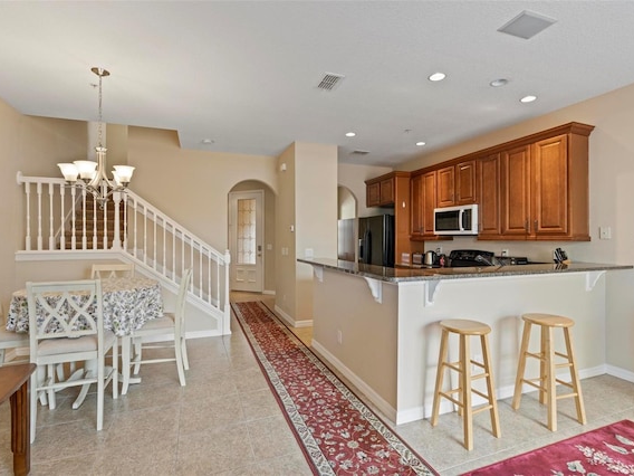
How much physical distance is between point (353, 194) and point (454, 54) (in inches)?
153

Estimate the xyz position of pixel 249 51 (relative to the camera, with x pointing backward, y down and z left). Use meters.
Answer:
(-2.50, -1.42, 0.51)

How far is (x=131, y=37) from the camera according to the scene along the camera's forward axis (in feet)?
7.64

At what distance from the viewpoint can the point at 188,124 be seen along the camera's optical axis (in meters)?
4.13

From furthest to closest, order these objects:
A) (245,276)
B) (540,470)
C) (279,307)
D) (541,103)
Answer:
1. (245,276)
2. (279,307)
3. (541,103)
4. (540,470)

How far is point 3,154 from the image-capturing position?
3585 millimetres

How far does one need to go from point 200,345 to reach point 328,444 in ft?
8.01

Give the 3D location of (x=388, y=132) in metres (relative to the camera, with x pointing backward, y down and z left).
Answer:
(-4.42, -1.42, -0.97)

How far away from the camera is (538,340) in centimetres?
283

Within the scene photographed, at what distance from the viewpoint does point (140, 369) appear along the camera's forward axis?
3304 mm

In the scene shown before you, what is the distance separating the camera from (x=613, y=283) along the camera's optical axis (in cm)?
317

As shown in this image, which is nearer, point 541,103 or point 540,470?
point 540,470

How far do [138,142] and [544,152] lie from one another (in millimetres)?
5502

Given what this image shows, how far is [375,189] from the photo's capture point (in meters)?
6.04

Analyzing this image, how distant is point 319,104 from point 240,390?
9.48ft

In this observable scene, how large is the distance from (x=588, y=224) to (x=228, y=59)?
378cm

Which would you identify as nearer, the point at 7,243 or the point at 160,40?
the point at 160,40

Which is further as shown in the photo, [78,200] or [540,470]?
[78,200]

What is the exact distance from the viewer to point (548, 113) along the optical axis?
3730mm

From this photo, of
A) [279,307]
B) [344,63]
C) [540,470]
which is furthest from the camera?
[279,307]

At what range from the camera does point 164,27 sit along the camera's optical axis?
2.22 meters

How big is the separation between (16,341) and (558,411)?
4.13m

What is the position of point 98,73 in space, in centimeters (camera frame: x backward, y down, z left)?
(-282, -141, 187)
